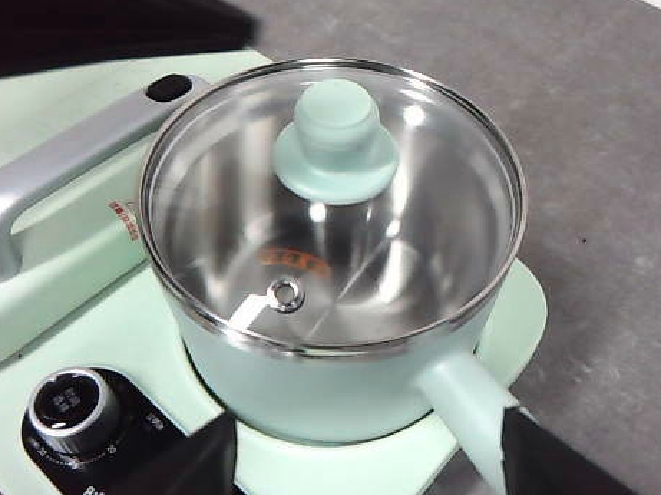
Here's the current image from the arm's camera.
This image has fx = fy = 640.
Point (495, 200) and point (225, 60): which one is nearer to the camera?

Out of point (495, 200) and point (225, 60), closest to the camera is point (495, 200).

i need the depth for point (39, 30)
Answer in cm. Roughly is fine.

Point (39, 30) is at a depth of 14 centimeters.

Looking at this photo, what's the depth of point (92, 10), in cm? Roughly is fine.

Seen from the camera, point (92, 10) lies at a depth of 14 centimeters.

Report the depth value at point (493, 406). Answer in cm. Roughly is fine.

In camera coordinates, point (493, 406) has a depth of 24 centimeters.

Is the camera more than 40 centimeters away from point (60, 147)? True or false?

false

Please tell me the depth of point (486, 96) as seen from the camera. Answer in cm. Roughly is fine.

In this image, the depth of point (486, 96) is roughly 53 centimeters.

